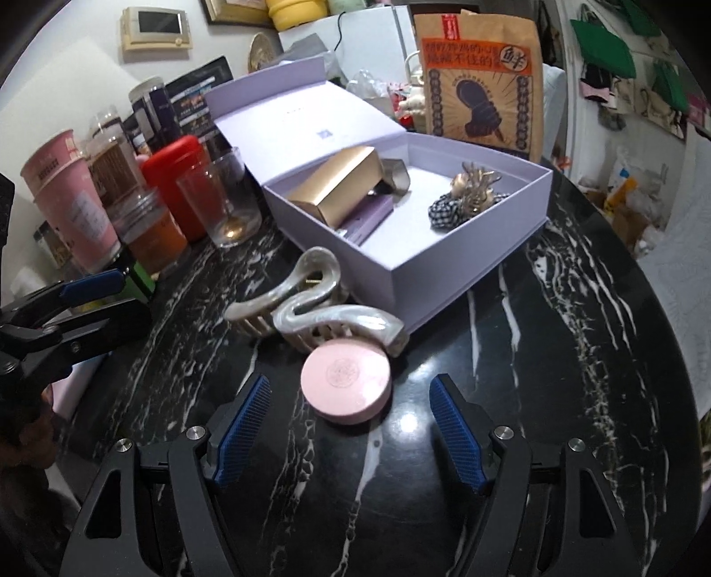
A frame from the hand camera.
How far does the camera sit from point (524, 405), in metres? approximately 0.126 metres
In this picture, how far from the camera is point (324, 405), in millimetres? approximately 133 millimetres
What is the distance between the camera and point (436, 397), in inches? approximately 4.3 inches
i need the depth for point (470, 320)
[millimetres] approximately 175 millimetres
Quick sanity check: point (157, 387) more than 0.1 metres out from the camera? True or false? true
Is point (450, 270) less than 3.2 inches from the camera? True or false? false
